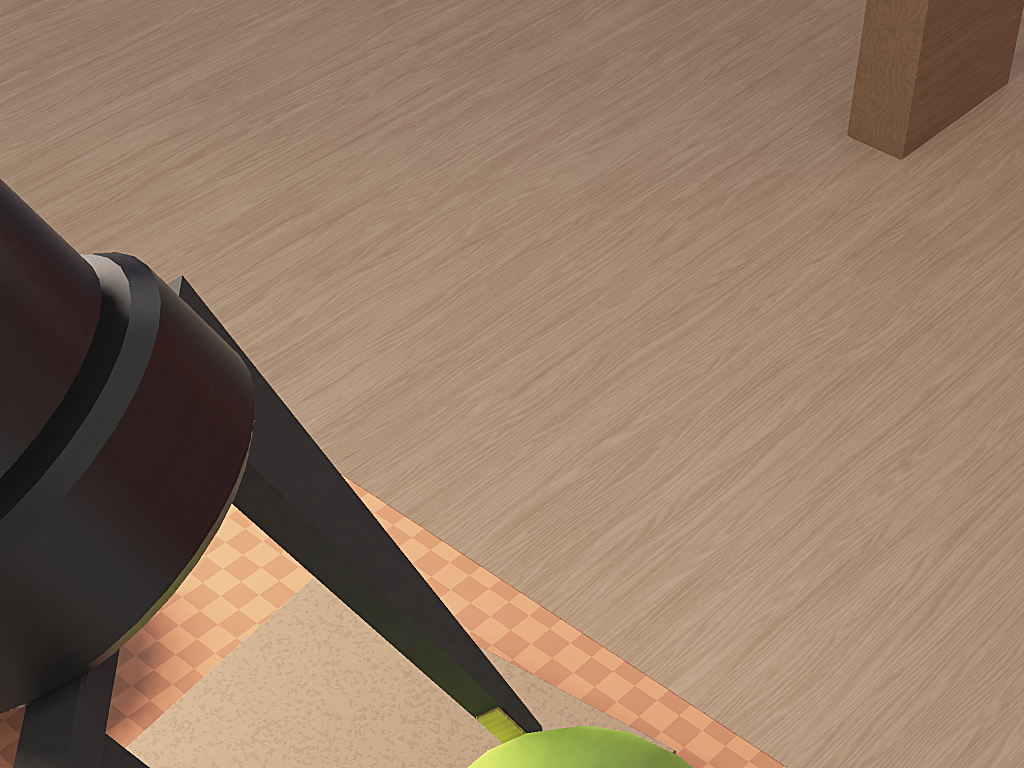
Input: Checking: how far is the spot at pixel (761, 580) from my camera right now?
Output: roughly 7.2 ft
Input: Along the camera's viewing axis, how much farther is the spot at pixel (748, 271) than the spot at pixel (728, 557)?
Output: roughly 1.4 ft
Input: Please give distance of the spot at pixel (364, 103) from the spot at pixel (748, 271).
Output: roughly 2.3 ft
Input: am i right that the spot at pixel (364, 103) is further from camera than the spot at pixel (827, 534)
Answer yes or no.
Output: yes
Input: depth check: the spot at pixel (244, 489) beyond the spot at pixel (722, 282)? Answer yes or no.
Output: no
